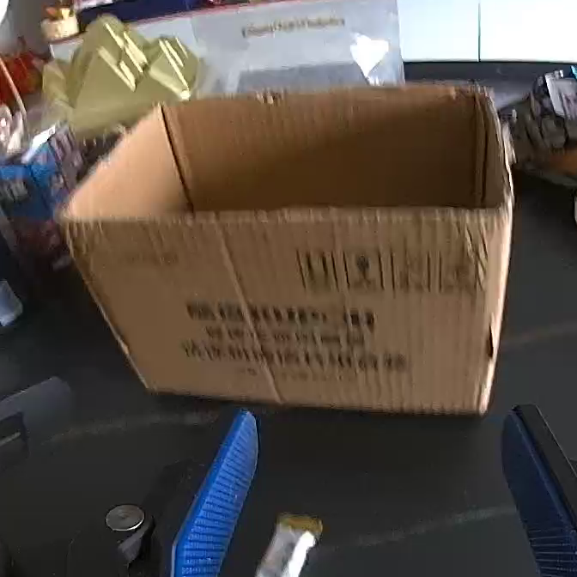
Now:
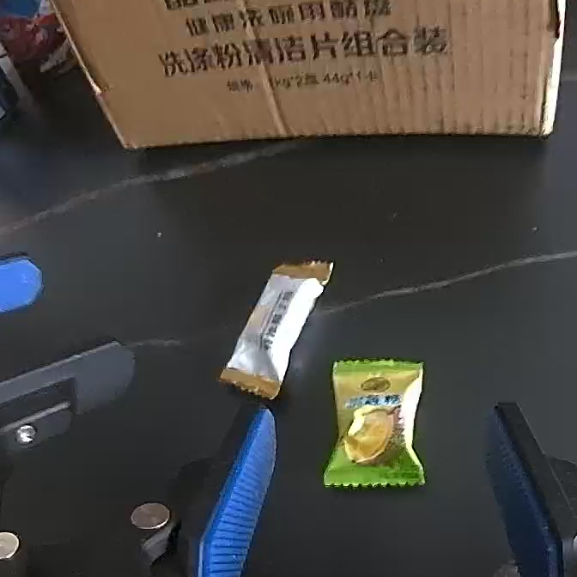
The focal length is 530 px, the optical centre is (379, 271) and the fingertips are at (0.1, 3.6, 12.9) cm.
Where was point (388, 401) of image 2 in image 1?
out of view
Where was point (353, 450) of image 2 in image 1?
out of view
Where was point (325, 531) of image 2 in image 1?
out of view
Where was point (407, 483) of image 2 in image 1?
out of view
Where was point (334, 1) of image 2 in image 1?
[323, 334]
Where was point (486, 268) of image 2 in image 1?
[432, 522]
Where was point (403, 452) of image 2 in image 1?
out of view
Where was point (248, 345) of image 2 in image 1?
[265, 576]
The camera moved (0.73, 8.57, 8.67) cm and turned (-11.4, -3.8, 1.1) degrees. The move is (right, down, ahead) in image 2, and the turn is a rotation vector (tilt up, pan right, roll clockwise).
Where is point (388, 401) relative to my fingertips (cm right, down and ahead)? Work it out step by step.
Same point in image 1: out of view, so can't triangulate
Depth ≈ 16.5 cm
Right of the camera = (x − centre x) × depth / focal length = (388 − 379) × 16.5 / 530 = 0.3 cm
Down from the camera = (y − centre y) × depth / focal length = (401 − 271) × 16.5 / 530 = 4.0 cm
Offset = (right, down, depth) − fingertips = (0.3, 4.0, 16.5) − (0.1, 3.6, 12.9) = (0.2, 0.4, 3.6) cm
If I closed now, would that point be between the fingertips? no
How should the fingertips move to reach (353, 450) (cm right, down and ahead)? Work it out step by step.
Same point in image 1: out of view, so can't triangulate
Depth ≈ 15.9 cm
Right of the camera ≈ -0.8 cm
Down from the camera ≈ 5.6 cm
Offset = (right, down, depth) − fingertips = (-0.8, 5.6, 15.9) − (0.1, 3.6, 12.9) = (-0.9, 2.0, 3.0) cm
If I closed now, would that point be between the fingertips? no
